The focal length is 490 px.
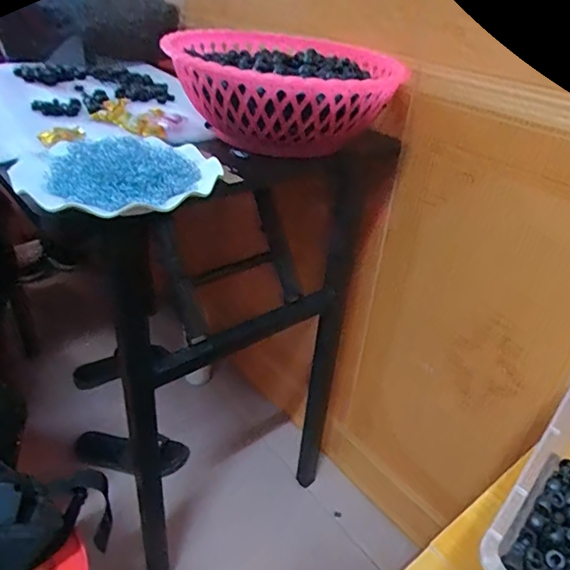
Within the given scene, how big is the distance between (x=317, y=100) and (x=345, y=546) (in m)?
0.85

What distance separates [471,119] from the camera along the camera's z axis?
1.957 ft

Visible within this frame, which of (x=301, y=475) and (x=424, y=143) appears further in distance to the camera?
(x=301, y=475)

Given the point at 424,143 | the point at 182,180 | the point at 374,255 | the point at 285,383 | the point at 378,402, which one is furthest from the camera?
the point at 285,383

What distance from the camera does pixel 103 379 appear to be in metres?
1.25

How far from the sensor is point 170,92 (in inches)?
31.26

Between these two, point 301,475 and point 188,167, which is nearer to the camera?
point 188,167

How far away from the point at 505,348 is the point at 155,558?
691 millimetres

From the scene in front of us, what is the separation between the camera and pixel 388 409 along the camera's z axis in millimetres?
989

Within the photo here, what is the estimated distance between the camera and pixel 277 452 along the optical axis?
110.7 cm

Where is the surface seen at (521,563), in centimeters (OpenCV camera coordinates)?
(17.8, 20.9, 37.1)

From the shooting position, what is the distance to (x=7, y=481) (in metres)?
0.56

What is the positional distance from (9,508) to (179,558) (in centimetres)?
46.7

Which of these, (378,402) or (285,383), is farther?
(285,383)

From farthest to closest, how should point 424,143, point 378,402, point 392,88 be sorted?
point 378,402, point 424,143, point 392,88

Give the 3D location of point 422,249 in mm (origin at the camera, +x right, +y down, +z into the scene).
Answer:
(216, -56, 779)

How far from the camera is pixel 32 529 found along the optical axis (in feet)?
1.72

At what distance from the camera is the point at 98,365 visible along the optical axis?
1.26m

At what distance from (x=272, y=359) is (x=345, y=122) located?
0.78m

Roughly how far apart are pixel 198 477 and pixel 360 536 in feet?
1.18

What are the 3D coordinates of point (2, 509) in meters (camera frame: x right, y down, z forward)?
(-0.313, 0.248, 0.547)

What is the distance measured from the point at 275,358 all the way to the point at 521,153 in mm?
806

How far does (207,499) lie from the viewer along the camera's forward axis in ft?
3.38
